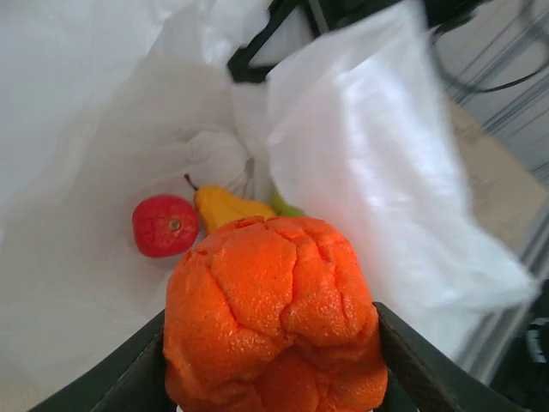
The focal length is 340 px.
With fingers that open to 7 centimeters, is the red fruit at (165, 224) too wide for the gripper to close around it?
1. Yes 2. No
2
Camera directions only: what left/right, up/down and forward/back move takes the red fruit at (165, 224) to the yellow pear at (227, 206)?
1. left 4.9 centimeters, up 1.5 centimeters, forward 2.6 centimeters 2. right 4.9 centimeters, up 1.5 centimeters, forward 2.6 centimeters
2
